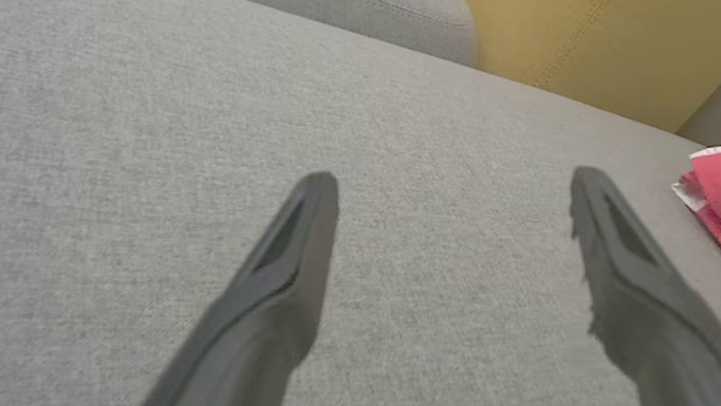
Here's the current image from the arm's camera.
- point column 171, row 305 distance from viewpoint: 0.17m
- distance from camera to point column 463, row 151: 0.30m
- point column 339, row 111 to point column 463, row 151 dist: 0.07m
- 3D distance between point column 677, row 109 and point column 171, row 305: 0.74m
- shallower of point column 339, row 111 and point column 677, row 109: Point column 339, row 111
